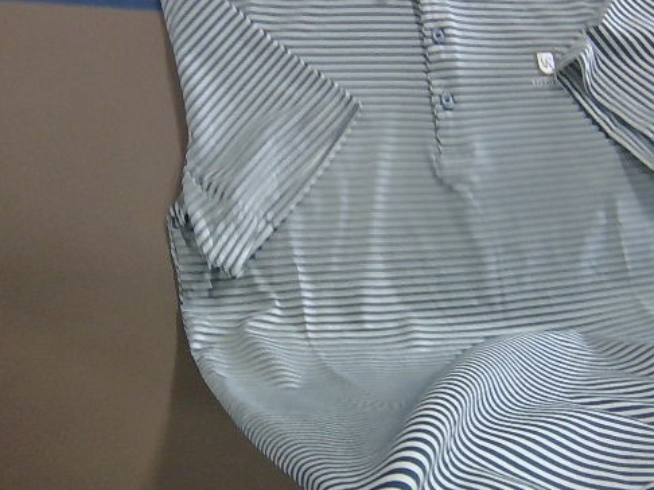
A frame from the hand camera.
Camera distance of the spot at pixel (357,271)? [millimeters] 466 mm
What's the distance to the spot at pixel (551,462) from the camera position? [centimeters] 26.2 cm
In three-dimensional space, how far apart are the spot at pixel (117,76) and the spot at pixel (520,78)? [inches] 12.4 in
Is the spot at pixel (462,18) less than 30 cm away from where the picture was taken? no
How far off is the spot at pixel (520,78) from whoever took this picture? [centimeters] 51.5 cm
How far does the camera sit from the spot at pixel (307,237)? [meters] 0.464 m
